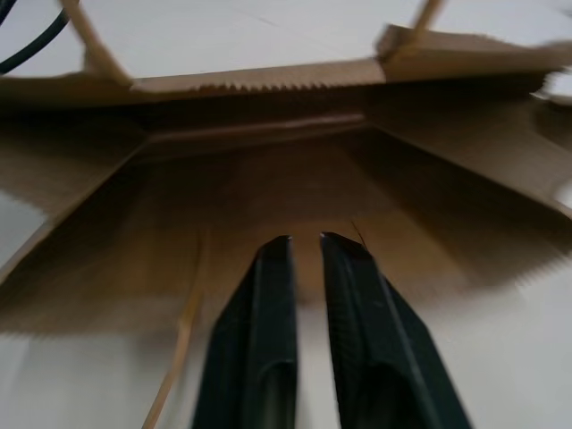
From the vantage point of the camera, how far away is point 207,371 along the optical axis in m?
0.060

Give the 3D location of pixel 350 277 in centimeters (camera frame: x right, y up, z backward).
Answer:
(1.4, -1.3, -7.1)

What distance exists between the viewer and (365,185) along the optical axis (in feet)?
0.597

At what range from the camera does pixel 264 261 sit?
76mm

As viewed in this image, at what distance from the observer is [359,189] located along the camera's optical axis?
0.594 feet

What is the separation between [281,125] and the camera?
0.688 feet

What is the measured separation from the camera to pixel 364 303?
66mm

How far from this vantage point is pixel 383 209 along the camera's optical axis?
0.168 meters

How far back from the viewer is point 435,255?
0.468 ft

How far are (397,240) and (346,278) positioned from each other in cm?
8.9

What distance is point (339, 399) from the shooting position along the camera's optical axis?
0.219ft

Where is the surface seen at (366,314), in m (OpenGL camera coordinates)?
(0.016, -0.018, -0.064)

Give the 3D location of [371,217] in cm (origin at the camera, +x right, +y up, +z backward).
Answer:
(4.2, -0.2, -16.6)
